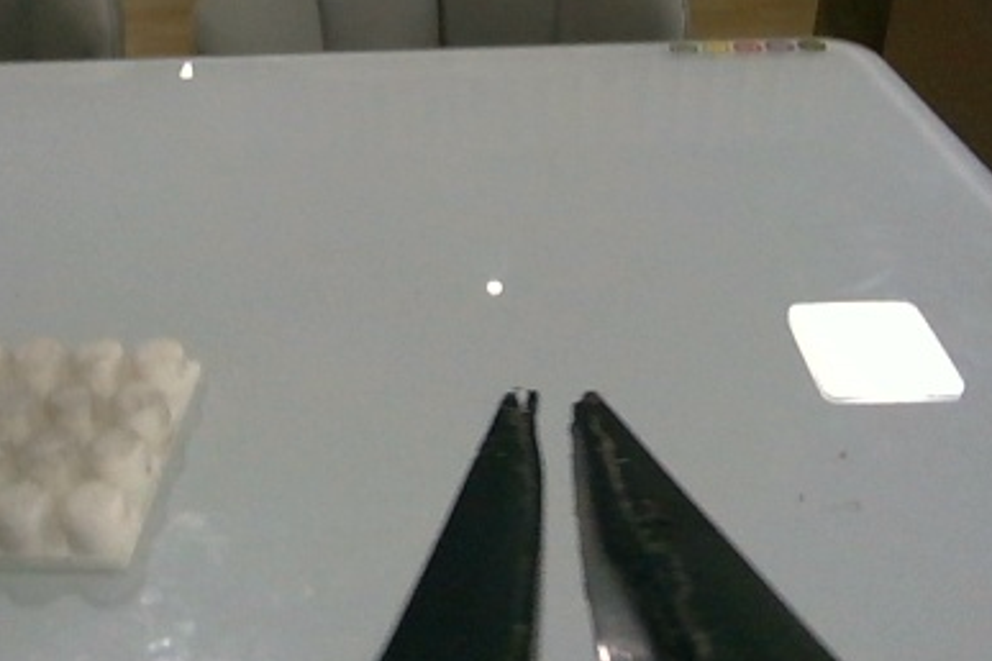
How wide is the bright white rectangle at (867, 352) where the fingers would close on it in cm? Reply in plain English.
I'd say 7.7 cm.
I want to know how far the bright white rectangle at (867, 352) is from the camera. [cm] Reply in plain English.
54.7 cm or so.
